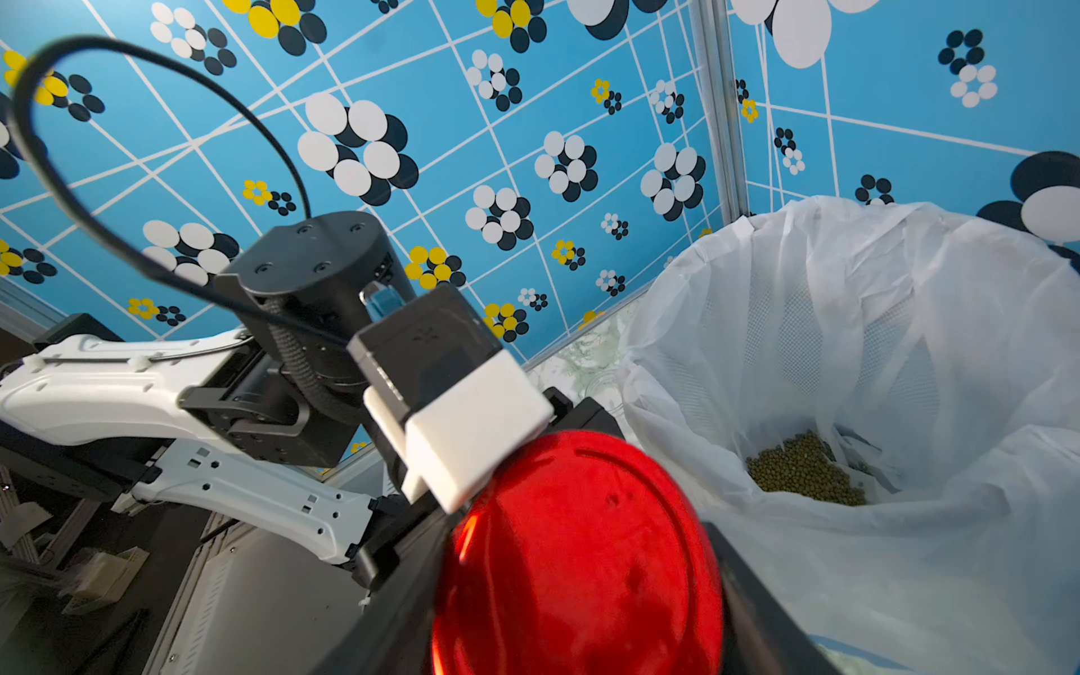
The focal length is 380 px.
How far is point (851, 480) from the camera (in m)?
0.393
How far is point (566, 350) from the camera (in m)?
0.708
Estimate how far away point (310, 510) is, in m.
0.405
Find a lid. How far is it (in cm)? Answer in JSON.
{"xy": [585, 562], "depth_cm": 7.0}
